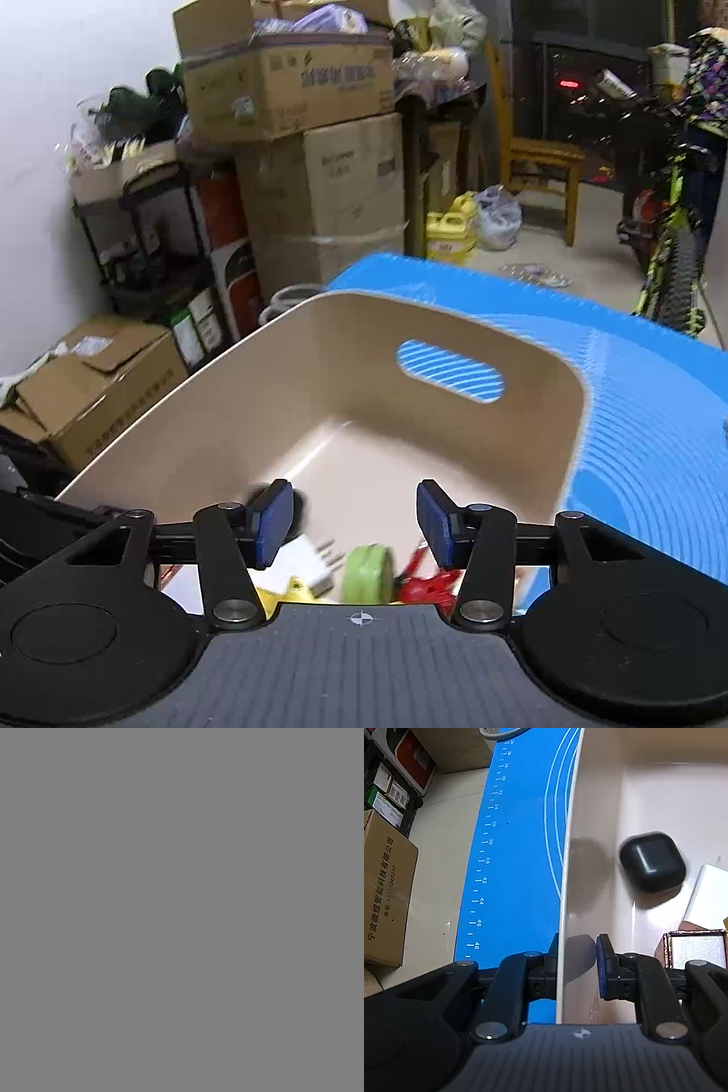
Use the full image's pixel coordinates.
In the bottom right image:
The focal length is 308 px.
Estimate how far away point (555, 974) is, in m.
0.10
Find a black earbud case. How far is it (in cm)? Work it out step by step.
Location: (651, 862)
Endpoints: (642, 833), (662, 892)
Size in pixels = sqrt((662 - 642)^2 + (892 - 833)^2) = 62 px
Actual size: about 4.6 cm
Distance = focal length * actual size / size in pixels = 308 * 4.6 / 62 = 22.9 cm
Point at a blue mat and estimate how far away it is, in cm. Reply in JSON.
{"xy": [521, 796], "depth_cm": 29.5}
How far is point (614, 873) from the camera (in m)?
0.23
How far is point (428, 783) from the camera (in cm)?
100.5
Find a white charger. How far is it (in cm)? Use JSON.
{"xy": [714, 895], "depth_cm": 19.6}
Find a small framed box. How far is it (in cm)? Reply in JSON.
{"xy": [698, 949], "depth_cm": 15.5}
